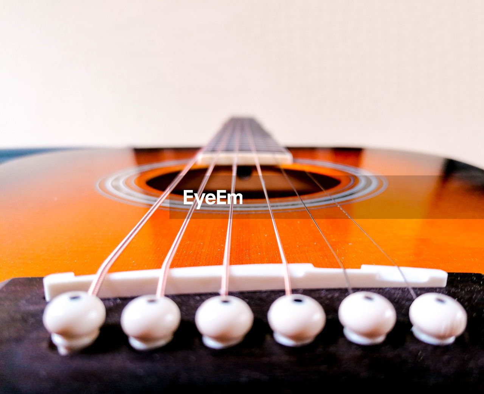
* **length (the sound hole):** 10 centimetres
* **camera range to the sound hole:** 22 centimetres
